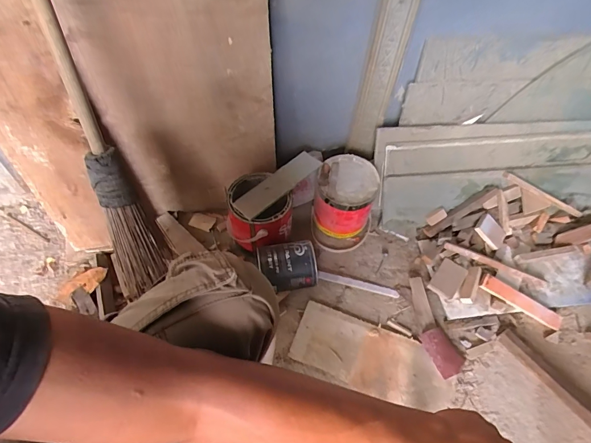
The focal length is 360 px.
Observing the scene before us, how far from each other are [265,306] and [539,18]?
34.69 inches

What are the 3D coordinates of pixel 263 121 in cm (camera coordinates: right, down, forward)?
(-7.1, -22.6, 82.1)

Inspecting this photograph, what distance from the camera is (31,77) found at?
2.075ft

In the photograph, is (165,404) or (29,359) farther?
(165,404)

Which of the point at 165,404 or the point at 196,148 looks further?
the point at 196,148

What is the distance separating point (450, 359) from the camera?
761 mm

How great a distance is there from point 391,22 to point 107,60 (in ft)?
1.794

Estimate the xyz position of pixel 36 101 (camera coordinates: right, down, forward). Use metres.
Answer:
(-0.472, -0.218, 0.662)

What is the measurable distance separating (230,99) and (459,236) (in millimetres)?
655

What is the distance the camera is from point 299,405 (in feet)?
0.967

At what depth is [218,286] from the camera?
12.94 inches

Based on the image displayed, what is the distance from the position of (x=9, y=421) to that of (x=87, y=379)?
40 millimetres

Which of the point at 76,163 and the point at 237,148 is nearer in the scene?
the point at 76,163

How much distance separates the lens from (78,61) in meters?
0.669

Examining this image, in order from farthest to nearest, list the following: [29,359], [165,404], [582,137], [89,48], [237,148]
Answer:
1. [582,137]
2. [237,148]
3. [89,48]
4. [165,404]
5. [29,359]

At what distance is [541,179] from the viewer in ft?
3.202

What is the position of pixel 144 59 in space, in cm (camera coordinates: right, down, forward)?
(-28.0, -30.1, 67.4)

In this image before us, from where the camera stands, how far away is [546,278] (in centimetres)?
90.6

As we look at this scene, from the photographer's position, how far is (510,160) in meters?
0.946

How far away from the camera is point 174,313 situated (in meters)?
0.322

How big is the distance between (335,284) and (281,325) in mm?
162

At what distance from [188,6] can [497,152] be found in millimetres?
793

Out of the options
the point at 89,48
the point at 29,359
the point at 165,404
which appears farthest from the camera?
the point at 89,48
